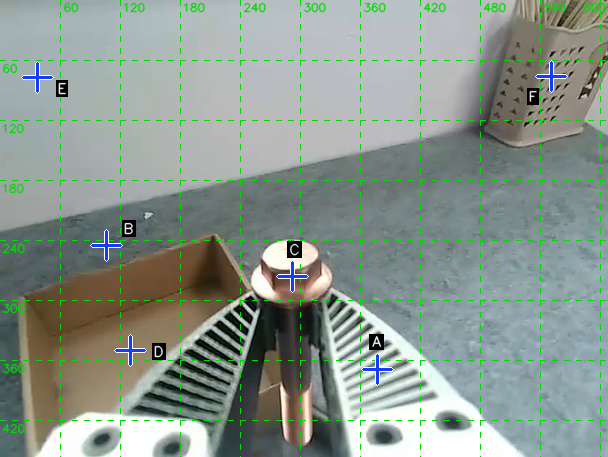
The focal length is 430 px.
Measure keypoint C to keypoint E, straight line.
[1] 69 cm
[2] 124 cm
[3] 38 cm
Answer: 3
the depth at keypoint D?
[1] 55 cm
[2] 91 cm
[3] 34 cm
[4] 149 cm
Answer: 3
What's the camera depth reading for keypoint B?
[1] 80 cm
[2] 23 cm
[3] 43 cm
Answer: 3
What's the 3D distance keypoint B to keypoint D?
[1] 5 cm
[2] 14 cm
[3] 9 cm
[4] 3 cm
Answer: 2
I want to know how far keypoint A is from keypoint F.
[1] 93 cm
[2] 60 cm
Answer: 2
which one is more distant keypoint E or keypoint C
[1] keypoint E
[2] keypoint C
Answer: 1
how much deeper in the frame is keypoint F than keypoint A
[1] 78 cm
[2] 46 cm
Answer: 2
